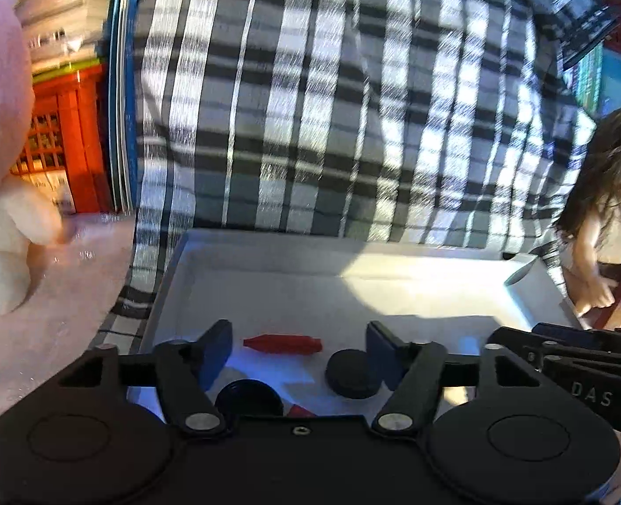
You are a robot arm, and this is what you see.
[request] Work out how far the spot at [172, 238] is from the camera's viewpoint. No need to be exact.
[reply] Roughly 0.22 metres from the viewpoint.
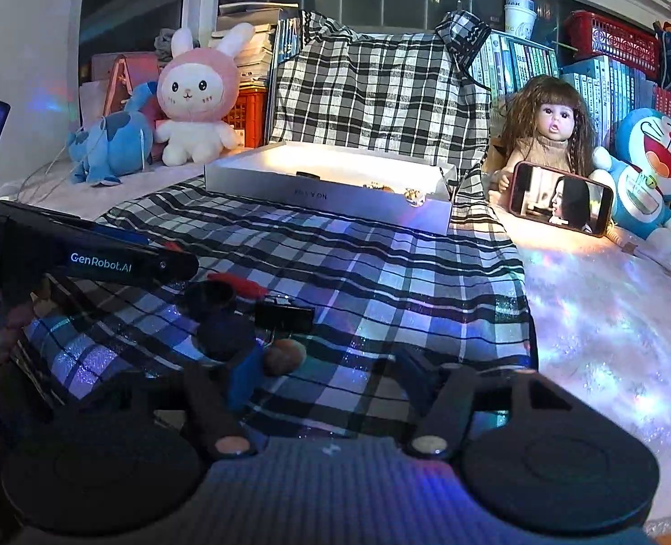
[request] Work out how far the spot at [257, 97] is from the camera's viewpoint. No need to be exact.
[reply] Roughly 0.61 metres from the viewpoint.
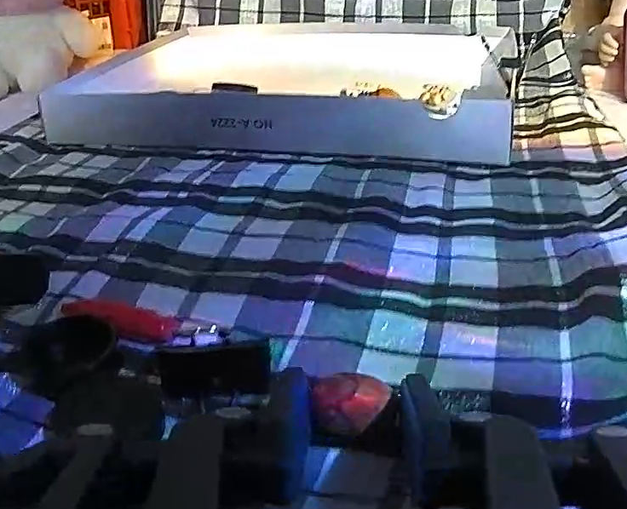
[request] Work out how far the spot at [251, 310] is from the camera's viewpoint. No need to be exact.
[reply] Roughly 0.22 metres from the viewpoint.
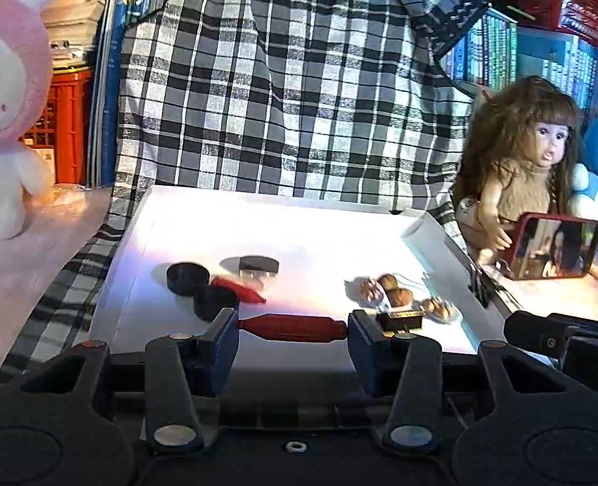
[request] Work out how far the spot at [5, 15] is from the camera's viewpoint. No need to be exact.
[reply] Roughly 0.23 metres from the viewpoint.
